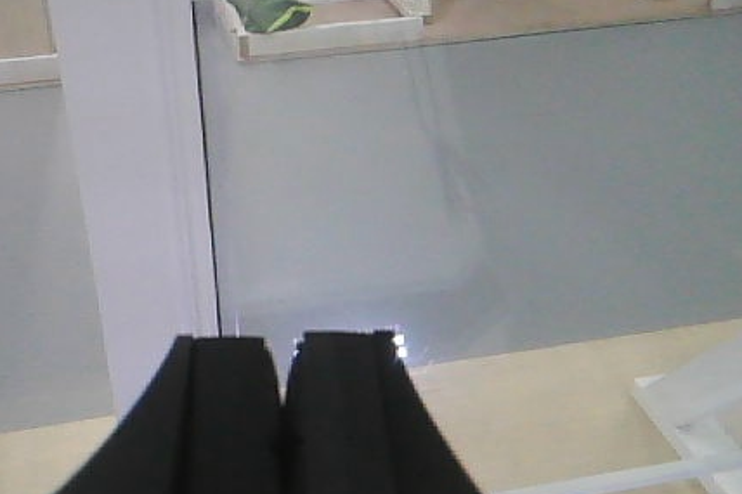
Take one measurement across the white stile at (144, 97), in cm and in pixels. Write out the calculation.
Real span ≈ 7.6 cm
Edges: (67, 106), (198, 91)
Span in pixels = √((198 − 67)² + (106 − 91)²) = 132 px
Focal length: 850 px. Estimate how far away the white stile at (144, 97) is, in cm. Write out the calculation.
Depth = focal length × real span / span in pixels = 850 × 7.6 / 132 = 48.9 cm
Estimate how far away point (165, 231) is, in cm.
54.8
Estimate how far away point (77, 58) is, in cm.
48.4
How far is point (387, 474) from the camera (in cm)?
8.4
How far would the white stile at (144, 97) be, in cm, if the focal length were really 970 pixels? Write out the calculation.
Depth = focal length × real span / span in pixels = 970 × 7.6 / 132 = 55.8 cm
